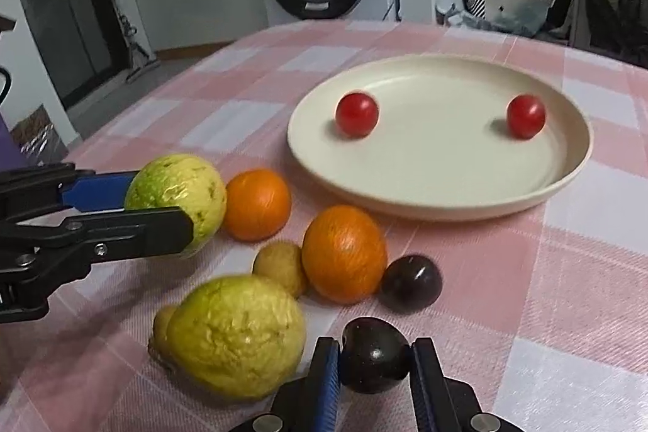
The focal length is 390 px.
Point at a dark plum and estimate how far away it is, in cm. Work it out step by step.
Location: (374, 363)
Opposite edges: (371, 393), (379, 319)
Size in the image = √((379 − 371)² + (393 − 319)²) = 74 px
Physical size ≈ 2.4 cm
Depth = focal length × physical size / size in the image = 390 × 2.4 / 74 = 12.6 cm
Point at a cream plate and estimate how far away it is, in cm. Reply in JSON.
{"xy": [440, 155], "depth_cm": 24.1}
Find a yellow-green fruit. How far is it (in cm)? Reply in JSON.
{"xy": [237, 332], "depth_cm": 11.8}
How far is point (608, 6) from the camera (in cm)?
70.7
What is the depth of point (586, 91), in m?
0.301
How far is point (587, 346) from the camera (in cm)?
14.6
